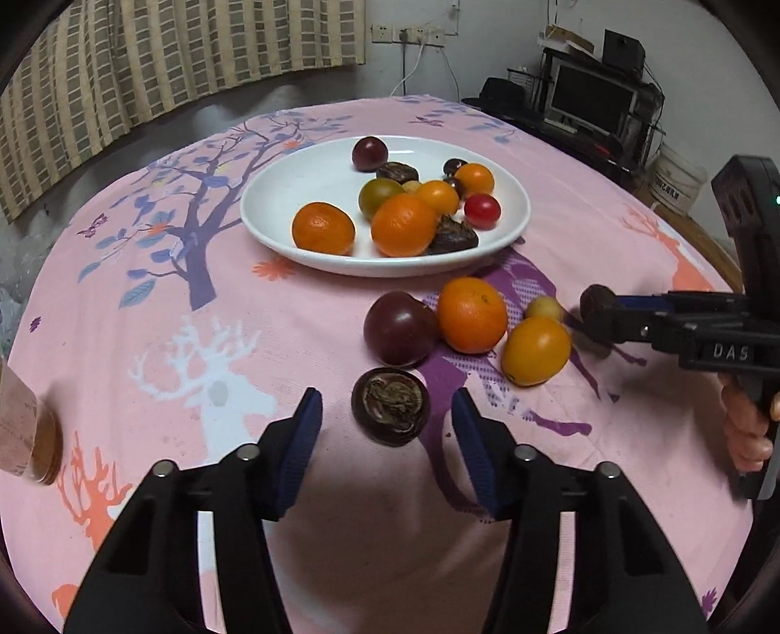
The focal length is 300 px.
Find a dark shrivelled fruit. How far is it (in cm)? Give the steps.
Location: (391, 401)
Edges: (352, 394), (427, 419)
Span in pixels = sqrt((427 - 352)^2 + (419 - 394)^2) = 79 px
True span ≈ 3.8 cm
Distance from the camera = focal length * true span / span in pixels = 300 * 3.8 / 79 = 14.4 cm
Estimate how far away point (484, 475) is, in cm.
7.6
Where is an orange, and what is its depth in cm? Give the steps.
Location: (469, 309)
Edges: (465, 277), (479, 353)
Span in pixels = sqrt((479 - 465)^2 + (353 - 277)^2) = 77 px
True span ≈ 4.2 cm
Distance from the camera = focal length * true span / span in pixels = 300 * 4.2 / 77 = 16.4 cm
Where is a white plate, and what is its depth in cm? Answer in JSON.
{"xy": [321, 172], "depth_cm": 29.9}
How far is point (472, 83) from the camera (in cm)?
102.8
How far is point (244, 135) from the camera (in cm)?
42.3
